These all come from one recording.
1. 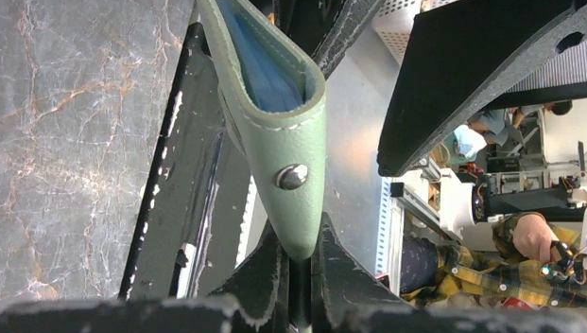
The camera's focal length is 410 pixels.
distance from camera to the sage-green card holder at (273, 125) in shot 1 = 73 millimeters
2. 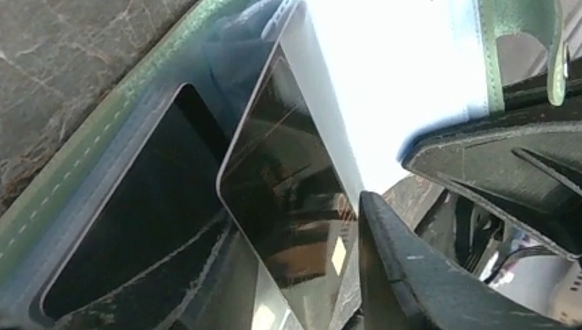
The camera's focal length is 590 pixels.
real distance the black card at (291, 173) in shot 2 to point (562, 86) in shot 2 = 93 millimeters
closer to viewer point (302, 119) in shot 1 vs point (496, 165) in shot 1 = Point (302, 119) in shot 1
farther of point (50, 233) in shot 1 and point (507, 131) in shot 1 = Point (507, 131) in shot 1
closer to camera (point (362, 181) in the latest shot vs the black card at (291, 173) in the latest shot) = The black card at (291, 173) in the latest shot
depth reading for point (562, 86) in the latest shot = 174 millimeters
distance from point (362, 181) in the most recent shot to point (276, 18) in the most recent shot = 76 millimeters
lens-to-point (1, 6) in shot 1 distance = 267 millimeters
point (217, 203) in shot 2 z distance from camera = 147 millimeters
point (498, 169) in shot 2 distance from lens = 198 millimeters
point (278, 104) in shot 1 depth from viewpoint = 79 millimeters
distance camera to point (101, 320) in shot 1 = 33 millimeters
